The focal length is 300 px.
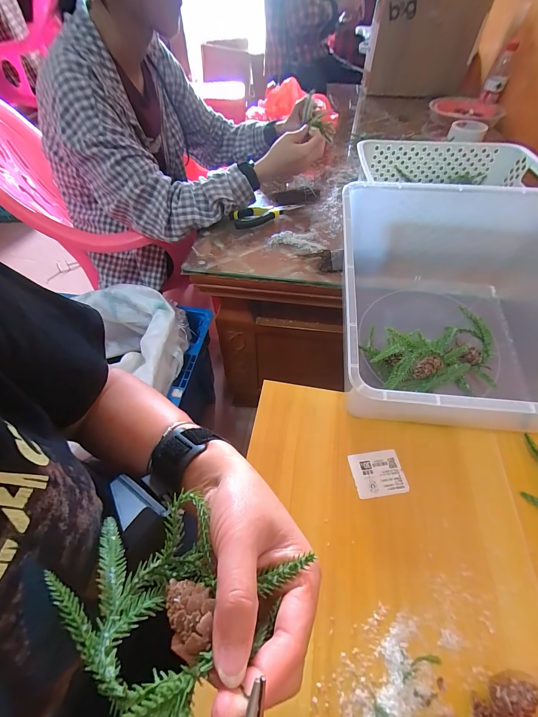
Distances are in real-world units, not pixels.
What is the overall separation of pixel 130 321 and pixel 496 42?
1.83 metres

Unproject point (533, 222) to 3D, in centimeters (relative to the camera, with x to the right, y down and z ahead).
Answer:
(35.5, -18.3, 40.0)

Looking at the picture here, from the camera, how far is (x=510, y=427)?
365mm

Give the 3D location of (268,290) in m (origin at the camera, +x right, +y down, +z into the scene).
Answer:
(0.000, -0.122, 0.535)

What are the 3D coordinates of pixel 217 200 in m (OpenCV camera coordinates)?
(-0.099, -0.304, 0.571)

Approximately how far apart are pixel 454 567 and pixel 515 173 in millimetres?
681

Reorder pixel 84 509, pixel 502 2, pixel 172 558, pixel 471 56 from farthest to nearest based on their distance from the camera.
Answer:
pixel 471 56 > pixel 502 2 > pixel 84 509 > pixel 172 558

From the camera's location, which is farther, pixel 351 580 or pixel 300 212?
pixel 300 212

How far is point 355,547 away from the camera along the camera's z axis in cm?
29.8

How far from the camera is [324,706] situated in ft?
0.77

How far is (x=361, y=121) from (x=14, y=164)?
113.7 centimetres

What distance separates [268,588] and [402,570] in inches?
7.96

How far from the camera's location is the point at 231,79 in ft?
4.88

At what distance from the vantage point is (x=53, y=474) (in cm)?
17.9

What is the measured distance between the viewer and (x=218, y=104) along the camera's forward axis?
1613 mm

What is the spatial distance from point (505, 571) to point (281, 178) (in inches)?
30.80

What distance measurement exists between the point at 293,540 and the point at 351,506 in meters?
0.18

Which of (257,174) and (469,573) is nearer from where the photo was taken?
(469,573)

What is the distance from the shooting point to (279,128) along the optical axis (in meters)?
0.74

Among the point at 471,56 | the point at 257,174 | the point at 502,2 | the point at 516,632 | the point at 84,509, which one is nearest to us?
the point at 84,509

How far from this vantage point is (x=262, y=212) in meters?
0.61

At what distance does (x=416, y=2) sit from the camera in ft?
3.51

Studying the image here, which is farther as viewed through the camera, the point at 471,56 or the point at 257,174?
the point at 471,56
